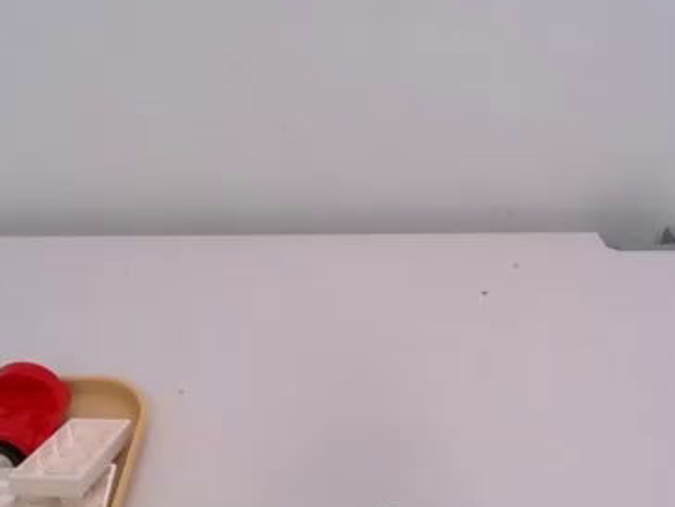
Give me the direct distance from the white brick @ (x=73, y=455) to pixel (x=273, y=474). I need it in m. Tell me briefly.
Answer:
0.094 m or so.
i need the depth for the white brick @ (x=73, y=455)
I need it in m. Tell me briefly.
Answer:
0.331 m from the camera.
Tell me the distance from the viewpoint to pixel (x=288, y=97). I need it in m. Answer in a sentence.
Answer:
That's 0.547 m.
Taking pixel (x=273, y=474) as the closer one, how much farther is pixel (x=642, y=303)? I need it in m. Tell me briefly.
Answer:
0.132 m, approximately.
